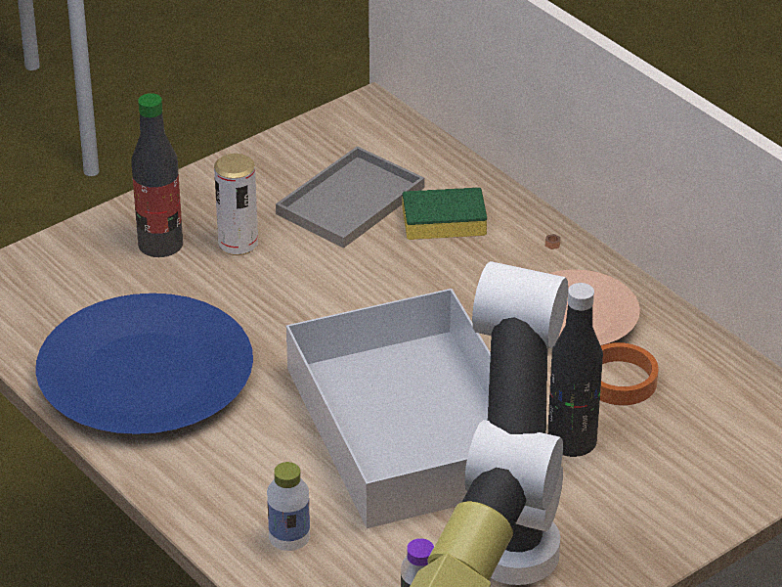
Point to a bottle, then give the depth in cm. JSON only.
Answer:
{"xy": [576, 377], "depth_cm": 290.0}

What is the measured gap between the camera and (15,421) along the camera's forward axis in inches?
158.79

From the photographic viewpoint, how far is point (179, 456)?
2.980 metres

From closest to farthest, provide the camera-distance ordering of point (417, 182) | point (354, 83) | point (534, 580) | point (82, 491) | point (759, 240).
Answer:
point (534, 580) < point (759, 240) < point (417, 182) < point (82, 491) < point (354, 83)

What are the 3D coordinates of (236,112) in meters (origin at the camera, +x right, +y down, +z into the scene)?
(-0.295, -0.345, 4.722)

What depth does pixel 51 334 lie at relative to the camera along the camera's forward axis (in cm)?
312.2

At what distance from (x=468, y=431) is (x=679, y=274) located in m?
0.388

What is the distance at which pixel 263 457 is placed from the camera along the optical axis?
2978mm

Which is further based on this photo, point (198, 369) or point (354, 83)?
point (354, 83)

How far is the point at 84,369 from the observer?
3.099 metres

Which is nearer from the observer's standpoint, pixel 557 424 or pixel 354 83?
pixel 557 424

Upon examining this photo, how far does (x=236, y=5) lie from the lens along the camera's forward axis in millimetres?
5017

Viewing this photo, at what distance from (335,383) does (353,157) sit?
476 millimetres

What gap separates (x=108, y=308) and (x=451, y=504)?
0.554 meters

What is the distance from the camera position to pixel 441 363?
3109mm

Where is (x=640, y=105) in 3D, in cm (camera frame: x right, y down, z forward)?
(31.4, -23.7, 312.2)

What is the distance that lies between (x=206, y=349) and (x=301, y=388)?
0.149 metres

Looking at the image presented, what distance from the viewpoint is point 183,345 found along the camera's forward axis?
3135 mm
